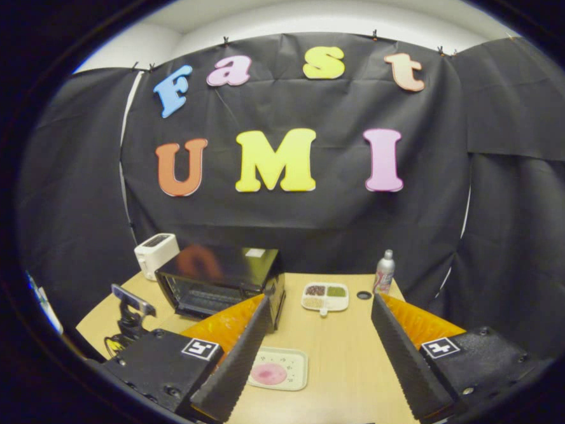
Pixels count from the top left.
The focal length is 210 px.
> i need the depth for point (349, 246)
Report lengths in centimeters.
Point (349, 246) sits about 86.6 centimeters away.
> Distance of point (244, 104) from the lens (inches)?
Around 32.8 inches.
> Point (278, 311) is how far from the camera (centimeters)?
58.8 centimeters or so.
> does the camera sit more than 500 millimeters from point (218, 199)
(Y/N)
Y.
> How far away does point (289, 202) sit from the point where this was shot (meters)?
Looks like 0.892 meters.
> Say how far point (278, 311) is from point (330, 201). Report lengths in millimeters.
Straight line: 542 millimeters.
